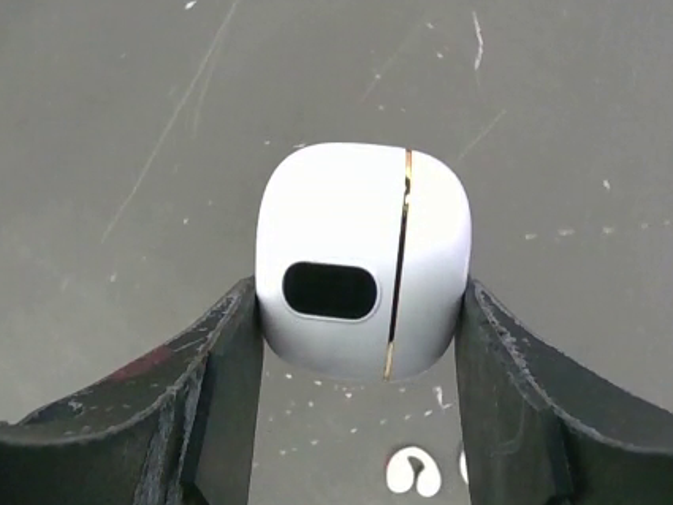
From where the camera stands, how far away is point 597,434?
0.213 feet

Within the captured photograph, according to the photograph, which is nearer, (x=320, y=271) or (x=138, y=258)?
(x=320, y=271)

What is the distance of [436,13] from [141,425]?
366 millimetres

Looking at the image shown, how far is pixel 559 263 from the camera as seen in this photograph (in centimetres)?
35.5

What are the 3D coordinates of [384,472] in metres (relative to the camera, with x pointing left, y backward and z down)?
(-0.025, -0.326, 0.113)

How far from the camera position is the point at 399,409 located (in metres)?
0.33

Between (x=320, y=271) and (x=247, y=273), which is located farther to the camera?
(x=247, y=273)

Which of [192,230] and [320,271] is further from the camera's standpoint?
[192,230]

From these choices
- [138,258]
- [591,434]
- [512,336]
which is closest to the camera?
[591,434]

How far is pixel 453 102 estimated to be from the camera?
372mm

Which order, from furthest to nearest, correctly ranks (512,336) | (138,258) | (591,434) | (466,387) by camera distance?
(138,258) → (466,387) → (512,336) → (591,434)

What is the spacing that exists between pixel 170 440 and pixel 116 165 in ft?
1.00

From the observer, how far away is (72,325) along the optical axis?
1.095 feet

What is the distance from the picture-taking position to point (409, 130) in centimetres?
36.6

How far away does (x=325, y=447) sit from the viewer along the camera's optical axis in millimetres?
328

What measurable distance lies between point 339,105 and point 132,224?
0.445ft

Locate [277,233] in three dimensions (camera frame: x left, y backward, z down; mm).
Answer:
(11, -123, -4)

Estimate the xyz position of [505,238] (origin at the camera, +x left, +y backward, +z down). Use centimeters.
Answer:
(-9.9, -35.6, -0.8)

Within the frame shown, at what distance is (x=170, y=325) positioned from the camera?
336 millimetres

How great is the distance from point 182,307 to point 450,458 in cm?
16.2

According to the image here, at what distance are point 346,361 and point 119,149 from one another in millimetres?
265

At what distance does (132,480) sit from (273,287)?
67mm

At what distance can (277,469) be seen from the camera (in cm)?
32.4
